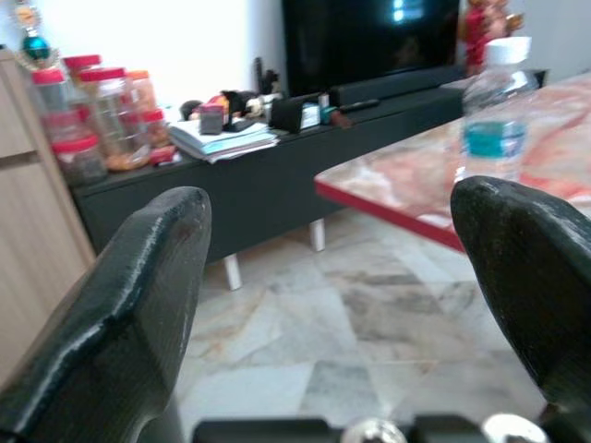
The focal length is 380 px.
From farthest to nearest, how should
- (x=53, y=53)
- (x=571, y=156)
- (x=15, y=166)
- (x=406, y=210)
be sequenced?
1. (x=53, y=53)
2. (x=15, y=166)
3. (x=571, y=156)
4. (x=406, y=210)

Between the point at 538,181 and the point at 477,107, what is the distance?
0.399 feet

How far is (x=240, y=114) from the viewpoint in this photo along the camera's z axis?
4.629ft

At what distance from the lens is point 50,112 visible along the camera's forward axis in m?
0.897

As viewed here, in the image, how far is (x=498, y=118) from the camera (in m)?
0.315

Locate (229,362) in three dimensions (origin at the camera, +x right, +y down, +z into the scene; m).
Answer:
(-0.196, 0.450, 1.149)

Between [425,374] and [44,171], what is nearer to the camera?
[44,171]

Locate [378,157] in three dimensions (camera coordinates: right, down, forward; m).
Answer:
(0.112, -0.077, 0.493)

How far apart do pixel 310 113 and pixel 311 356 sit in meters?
0.784

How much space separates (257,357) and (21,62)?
43.56 inches

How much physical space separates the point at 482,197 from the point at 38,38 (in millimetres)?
1354

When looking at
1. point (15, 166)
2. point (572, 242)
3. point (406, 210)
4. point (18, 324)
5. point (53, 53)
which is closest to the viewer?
point (572, 242)

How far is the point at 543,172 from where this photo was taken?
0.400 meters

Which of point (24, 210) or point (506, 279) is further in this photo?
point (24, 210)

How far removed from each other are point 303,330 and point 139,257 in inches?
48.35

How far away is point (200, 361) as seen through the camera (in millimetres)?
1164

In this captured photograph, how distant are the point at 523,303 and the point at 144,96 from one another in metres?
1.184

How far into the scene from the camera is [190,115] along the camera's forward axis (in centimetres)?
131.2

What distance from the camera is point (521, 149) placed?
0.327 metres

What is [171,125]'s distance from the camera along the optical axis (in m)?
1.211

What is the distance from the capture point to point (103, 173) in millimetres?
993

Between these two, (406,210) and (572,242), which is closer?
(572,242)

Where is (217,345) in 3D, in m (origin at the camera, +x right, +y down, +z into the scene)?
(-0.246, 0.422, 1.215)
